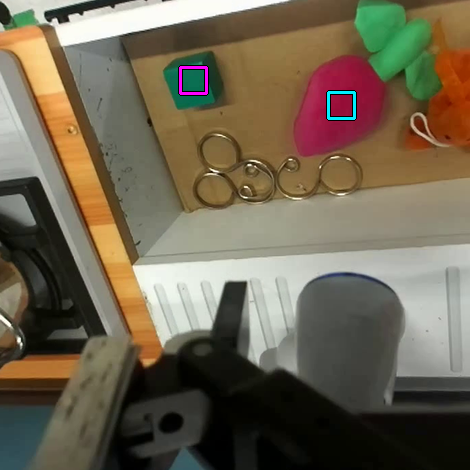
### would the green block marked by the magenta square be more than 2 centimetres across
Yes.

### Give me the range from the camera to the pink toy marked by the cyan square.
Approx. 33.6 centimetres.

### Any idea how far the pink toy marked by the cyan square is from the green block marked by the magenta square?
Approx. 10.9 centimetres.

